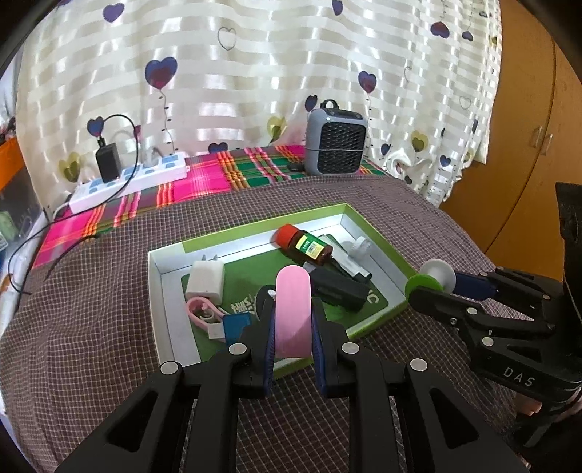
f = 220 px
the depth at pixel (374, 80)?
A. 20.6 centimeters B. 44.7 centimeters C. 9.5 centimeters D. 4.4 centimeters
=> B
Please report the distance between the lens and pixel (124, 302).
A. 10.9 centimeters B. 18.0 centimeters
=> B
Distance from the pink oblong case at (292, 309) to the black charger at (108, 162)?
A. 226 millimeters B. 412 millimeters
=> B
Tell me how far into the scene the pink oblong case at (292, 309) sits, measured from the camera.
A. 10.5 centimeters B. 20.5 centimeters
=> A
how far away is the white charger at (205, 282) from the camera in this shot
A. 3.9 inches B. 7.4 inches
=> B
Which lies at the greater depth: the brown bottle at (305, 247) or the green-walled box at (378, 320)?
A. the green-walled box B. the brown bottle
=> B
